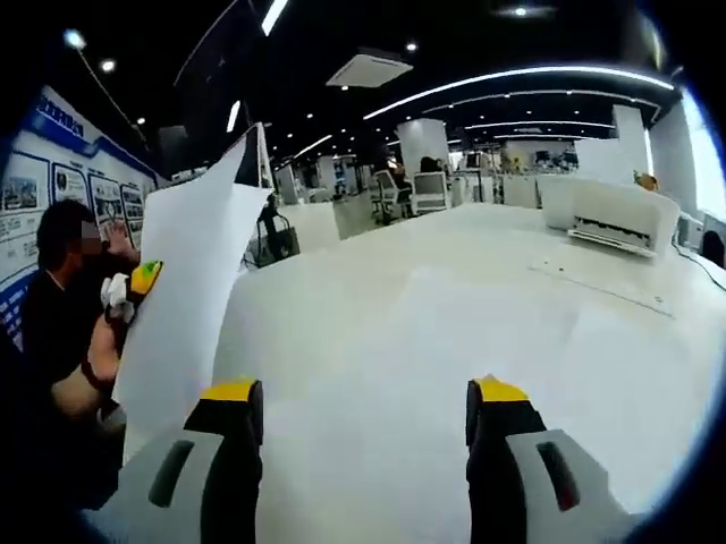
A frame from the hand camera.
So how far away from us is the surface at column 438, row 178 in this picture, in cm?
268.5
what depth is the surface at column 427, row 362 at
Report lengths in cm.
19.2
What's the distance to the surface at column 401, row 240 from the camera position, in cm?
54.5
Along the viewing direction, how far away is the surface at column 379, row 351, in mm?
216
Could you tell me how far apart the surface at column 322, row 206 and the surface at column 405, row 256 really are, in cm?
173.4
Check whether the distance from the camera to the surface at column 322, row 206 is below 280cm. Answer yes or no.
yes
